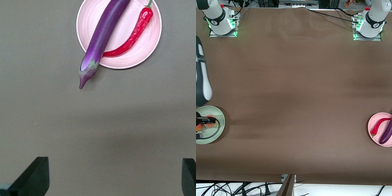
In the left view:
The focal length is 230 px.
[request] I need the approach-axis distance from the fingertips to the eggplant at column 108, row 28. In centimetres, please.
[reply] ~35.3 cm
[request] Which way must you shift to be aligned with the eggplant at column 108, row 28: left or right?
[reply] left
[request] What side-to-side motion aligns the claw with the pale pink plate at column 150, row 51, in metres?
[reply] right 0.055 m
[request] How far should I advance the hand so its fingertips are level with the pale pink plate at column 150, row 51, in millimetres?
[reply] ~372 mm
